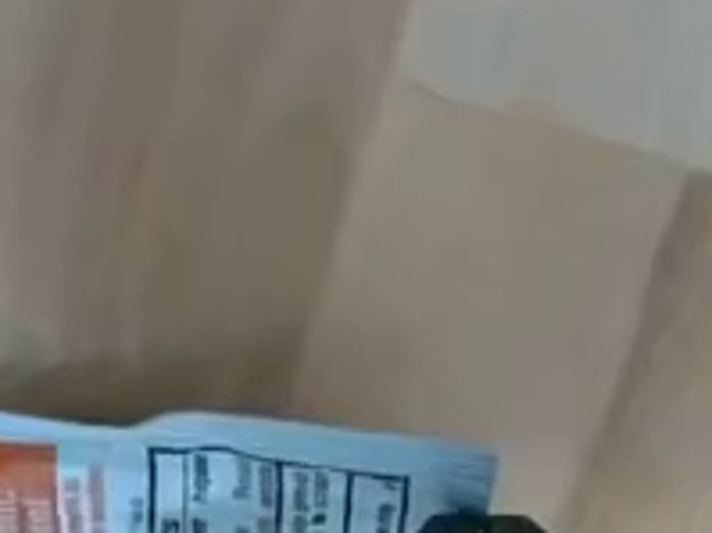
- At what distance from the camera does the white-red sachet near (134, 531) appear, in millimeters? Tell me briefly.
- The camera is separated from the white-red sachet near (134, 531) by 111 millimeters.
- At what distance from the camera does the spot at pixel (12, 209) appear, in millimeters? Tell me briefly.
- The camera is separated from the spot at pixel (12, 209) by 100 millimeters.
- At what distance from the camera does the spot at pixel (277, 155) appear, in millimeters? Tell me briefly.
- The camera is separated from the spot at pixel (277, 155) by 101 millimeters.
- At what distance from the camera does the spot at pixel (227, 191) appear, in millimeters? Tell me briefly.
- The camera is separated from the spot at pixel (227, 191) by 102 millimeters.
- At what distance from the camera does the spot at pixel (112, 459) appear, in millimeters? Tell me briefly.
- The camera is separated from the spot at pixel (112, 459) by 108 millimeters.
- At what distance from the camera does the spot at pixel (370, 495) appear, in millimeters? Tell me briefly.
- The camera is separated from the spot at pixel (370, 495) by 114 millimeters.
